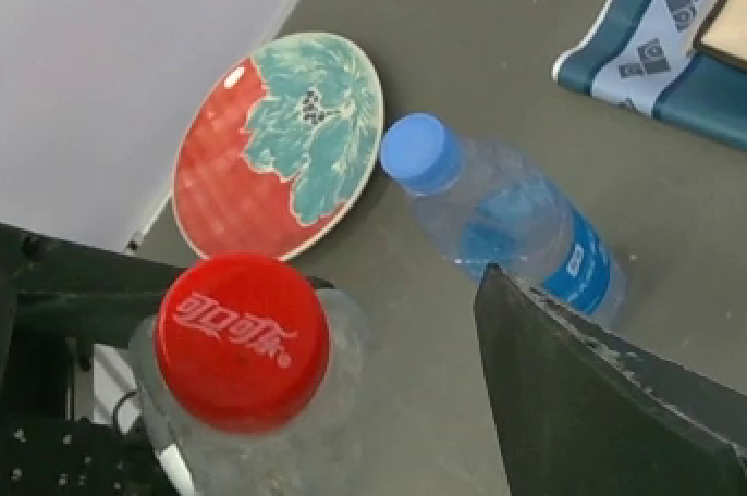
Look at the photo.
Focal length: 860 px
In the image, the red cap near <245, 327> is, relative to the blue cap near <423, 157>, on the left.
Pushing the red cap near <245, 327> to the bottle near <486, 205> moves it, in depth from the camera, farther
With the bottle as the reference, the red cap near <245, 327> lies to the left in the picture.
